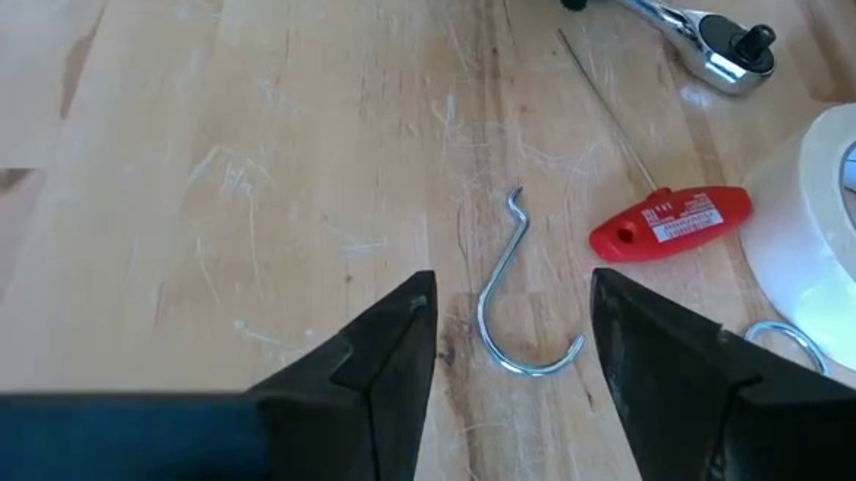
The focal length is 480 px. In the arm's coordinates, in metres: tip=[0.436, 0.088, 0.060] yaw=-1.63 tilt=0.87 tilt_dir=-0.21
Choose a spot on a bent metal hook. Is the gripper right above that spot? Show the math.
Bent metal hook: pixel (519, 368)
Where the gripper would land: (465, 356)
Gap right in the image ~ 0.019 m
Gap up in the image ~ -0.004 m
Image right, in the arm's axes = (cos(yaw), sin(yaw)) = (cos(-1.63), sin(-1.63)) = (-0.059, -0.998)
Image up, in the arm's axes = (-sin(yaw), cos(yaw)) = (0.998, -0.059)
Move = gap right * image right + gap up * image up = 0.019 * (-0.059, -0.998) + (-0.004) * (0.998, -0.059) = (-0.005, -0.019) m
New position = tip + move = (0.436, 0.088) + (-0.005, -0.019) = (0.431, 0.069) m
Distance to move = sqrt((-0.005)**2 + (-0.019)**2) = 0.01965 m
Lined up (within 0.02 m)? 0.01965 < 0.02, so yes
